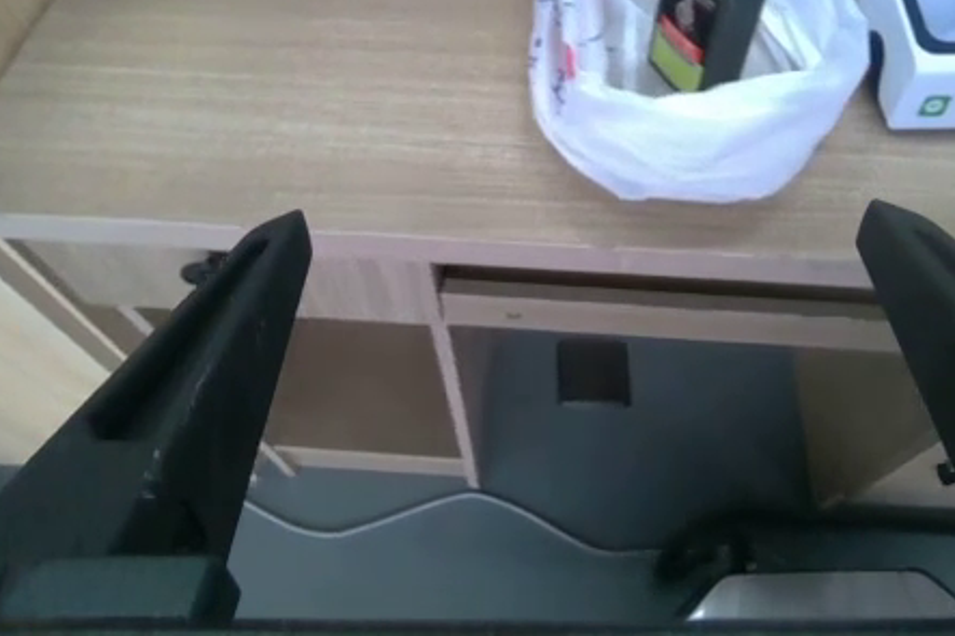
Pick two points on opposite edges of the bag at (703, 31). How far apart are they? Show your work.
Actual span ≈ 22.1 cm
Edge pixels: (533, 31), (867, 31)
Apparent span = 867 - 533 = 334 px
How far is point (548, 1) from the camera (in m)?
0.474
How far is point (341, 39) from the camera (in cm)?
51.5
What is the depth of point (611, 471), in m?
1.056
